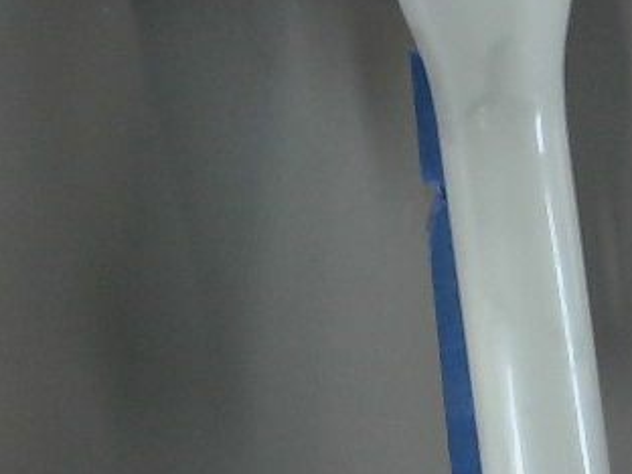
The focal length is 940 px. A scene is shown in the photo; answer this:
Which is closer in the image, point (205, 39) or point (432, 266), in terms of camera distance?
point (205, 39)

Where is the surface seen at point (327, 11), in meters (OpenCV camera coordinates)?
(0.003, -0.052, 0.214)

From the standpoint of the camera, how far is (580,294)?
0.17 meters

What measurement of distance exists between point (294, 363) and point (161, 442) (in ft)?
0.15

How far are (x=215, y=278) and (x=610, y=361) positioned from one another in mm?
110

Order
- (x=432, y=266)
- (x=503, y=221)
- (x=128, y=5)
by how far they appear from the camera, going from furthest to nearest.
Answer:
(x=432, y=266)
(x=128, y=5)
(x=503, y=221)

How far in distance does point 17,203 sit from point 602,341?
0.16m

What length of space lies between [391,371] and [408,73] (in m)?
0.08

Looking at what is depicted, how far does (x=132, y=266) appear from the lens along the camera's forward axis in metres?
0.24

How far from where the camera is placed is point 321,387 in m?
0.26

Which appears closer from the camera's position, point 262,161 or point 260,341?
point 262,161

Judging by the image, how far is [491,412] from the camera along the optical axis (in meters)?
0.18

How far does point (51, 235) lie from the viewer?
240 mm

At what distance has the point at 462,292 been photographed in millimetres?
177

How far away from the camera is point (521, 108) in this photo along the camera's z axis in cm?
16.3

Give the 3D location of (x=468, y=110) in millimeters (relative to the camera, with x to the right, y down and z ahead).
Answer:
(27, -23, 165)

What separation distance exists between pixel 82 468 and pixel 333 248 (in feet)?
0.32

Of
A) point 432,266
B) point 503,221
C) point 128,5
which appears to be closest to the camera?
point 503,221

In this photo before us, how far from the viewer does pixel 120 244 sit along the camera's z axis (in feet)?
0.79

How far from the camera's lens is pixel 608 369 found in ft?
0.84

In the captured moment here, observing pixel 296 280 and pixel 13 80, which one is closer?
pixel 13 80

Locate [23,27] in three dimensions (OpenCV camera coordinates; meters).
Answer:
(-0.066, -0.047, 0.217)

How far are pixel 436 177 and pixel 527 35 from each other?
0.247 feet
